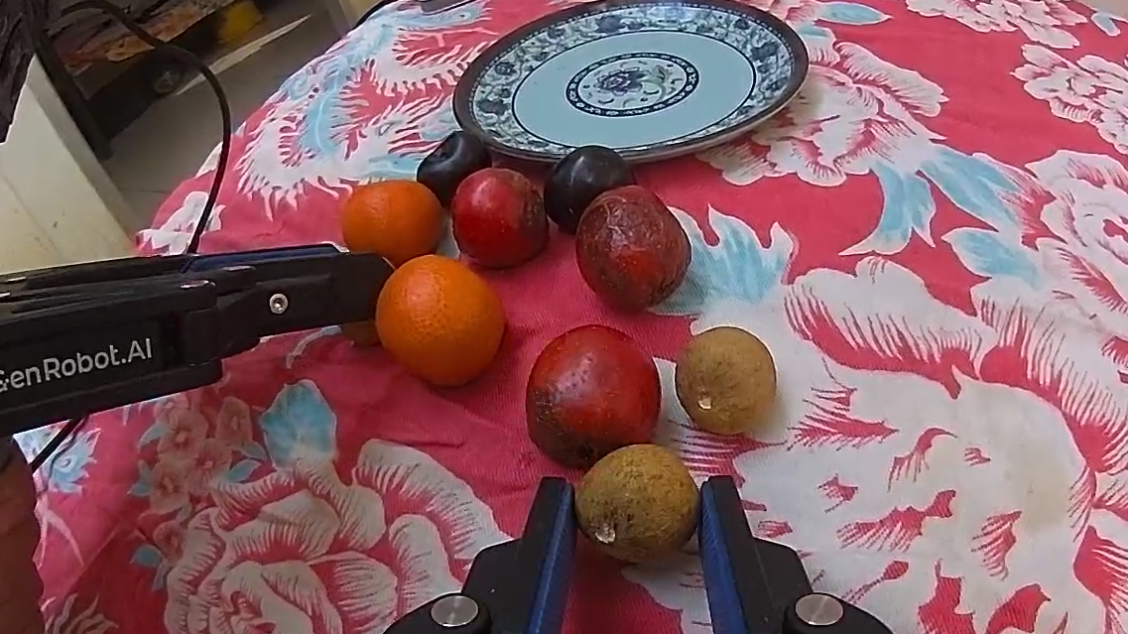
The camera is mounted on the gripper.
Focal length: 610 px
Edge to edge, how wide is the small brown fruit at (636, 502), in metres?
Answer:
About 0.023 metres.
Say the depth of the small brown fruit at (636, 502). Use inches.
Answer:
Maybe 4.3 inches.
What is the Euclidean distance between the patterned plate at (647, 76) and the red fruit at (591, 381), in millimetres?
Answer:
Somewhere around 171 millimetres.
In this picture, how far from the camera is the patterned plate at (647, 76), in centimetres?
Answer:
Around 24.8 centimetres.
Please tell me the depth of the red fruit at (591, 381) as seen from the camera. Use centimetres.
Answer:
13.0 centimetres or so.
